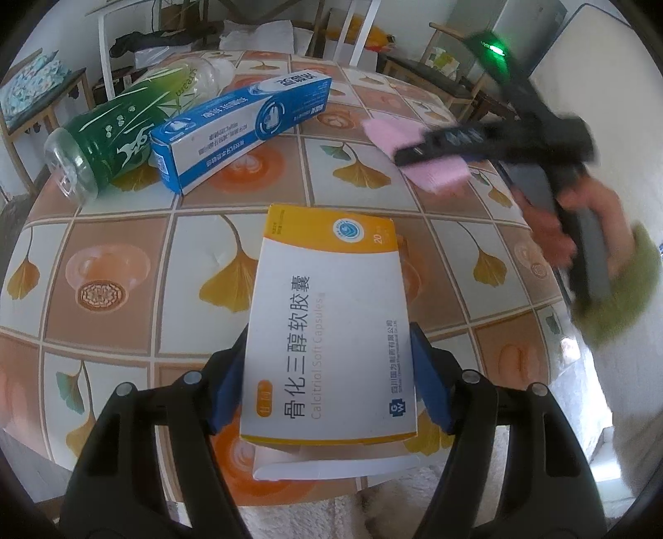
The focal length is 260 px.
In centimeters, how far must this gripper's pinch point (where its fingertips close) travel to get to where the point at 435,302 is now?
7.8

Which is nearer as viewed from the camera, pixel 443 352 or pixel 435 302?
pixel 443 352

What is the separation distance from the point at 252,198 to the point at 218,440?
0.15 m

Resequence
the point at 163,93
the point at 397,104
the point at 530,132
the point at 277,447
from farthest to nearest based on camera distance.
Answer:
1. the point at 397,104
2. the point at 163,93
3. the point at 530,132
4. the point at 277,447

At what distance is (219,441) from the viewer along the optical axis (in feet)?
0.30

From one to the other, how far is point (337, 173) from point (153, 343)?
0.18 m

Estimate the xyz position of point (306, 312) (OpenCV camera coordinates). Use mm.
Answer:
(-11, 19, 103)

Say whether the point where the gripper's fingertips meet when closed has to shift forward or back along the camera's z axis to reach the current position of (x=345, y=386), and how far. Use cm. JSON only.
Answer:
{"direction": "back", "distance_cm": 4.0}

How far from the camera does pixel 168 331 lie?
0.11 m

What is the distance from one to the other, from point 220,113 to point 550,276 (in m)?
0.37

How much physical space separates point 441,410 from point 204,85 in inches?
11.50

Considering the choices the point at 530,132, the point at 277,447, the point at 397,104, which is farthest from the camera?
the point at 397,104

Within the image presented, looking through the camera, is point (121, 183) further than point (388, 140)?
No

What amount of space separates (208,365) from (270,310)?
0.111 ft

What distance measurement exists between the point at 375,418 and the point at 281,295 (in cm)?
6.3

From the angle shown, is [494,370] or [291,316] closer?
[291,316]

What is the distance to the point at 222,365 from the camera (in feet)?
0.26

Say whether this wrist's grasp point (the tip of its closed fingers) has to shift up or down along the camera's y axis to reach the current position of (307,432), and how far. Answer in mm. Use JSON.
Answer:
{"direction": "down", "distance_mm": 26}

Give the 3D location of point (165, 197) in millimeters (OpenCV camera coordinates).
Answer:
(-123, -50, 154)

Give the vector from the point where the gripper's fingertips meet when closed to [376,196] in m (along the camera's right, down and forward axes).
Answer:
(0.035, -0.092, 0.074)

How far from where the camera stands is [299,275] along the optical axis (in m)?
0.11

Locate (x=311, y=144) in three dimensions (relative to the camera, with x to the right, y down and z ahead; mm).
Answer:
(-21, -113, 221)

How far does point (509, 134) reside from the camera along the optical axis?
112mm

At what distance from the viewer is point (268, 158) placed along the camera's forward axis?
0.20 metres

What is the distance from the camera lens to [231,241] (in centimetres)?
15.0

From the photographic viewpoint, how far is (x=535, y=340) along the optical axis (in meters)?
0.17

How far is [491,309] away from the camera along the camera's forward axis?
0.570 ft
